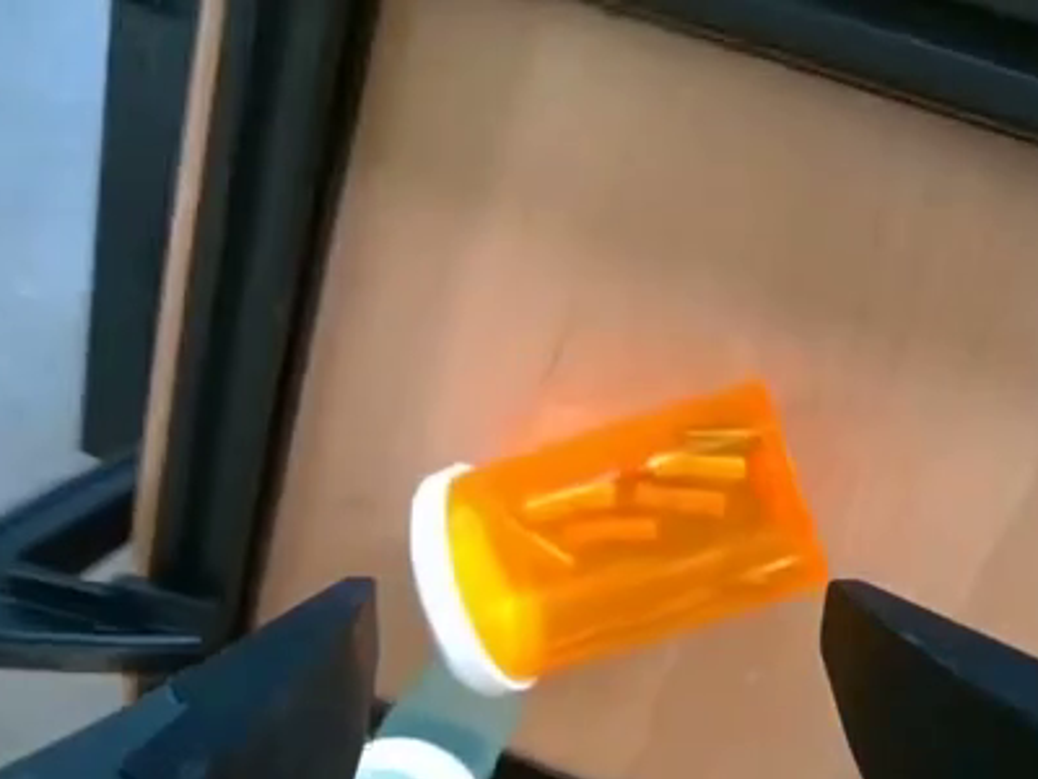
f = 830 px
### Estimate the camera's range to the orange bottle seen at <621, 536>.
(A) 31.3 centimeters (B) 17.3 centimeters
B

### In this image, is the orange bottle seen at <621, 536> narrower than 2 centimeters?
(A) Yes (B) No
B

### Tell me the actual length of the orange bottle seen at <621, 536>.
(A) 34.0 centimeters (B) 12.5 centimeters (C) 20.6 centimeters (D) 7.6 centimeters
D

